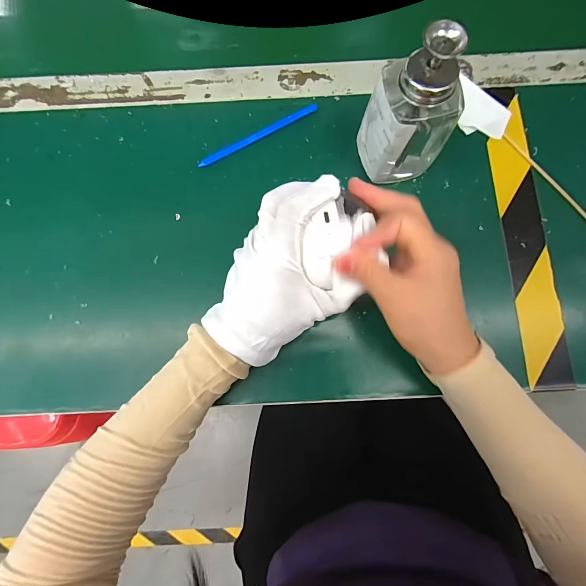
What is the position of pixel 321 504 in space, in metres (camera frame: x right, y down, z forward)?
(0.040, 0.295, 0.451)

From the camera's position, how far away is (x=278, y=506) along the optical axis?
453 mm

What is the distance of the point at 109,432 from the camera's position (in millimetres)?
230

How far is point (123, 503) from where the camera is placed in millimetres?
221

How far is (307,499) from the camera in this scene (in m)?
0.455

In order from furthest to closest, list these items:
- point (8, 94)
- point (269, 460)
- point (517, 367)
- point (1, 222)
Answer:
point (269, 460), point (8, 94), point (1, 222), point (517, 367)

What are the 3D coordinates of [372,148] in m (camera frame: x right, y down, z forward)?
(0.069, -0.126, 0.280)

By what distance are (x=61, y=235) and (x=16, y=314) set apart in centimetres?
8.3

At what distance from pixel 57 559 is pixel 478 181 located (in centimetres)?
44.1

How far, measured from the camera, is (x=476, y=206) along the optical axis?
307 mm

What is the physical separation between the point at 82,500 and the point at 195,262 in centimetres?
19.5

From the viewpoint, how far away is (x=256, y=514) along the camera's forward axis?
447 mm

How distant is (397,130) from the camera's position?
239 millimetres

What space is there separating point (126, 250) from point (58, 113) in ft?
0.572

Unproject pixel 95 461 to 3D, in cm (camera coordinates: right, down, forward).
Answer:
(-13.7, 11.6, 22.3)

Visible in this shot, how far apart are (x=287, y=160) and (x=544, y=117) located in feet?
0.869

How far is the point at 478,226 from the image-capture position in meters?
0.304

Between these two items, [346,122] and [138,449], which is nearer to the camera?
[138,449]

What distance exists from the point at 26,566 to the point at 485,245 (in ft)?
1.370

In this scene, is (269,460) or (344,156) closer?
(344,156)

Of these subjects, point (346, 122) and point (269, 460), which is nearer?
point (346, 122)

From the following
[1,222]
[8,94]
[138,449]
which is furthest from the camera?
[8,94]

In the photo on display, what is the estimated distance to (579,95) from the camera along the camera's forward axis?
1.097 feet
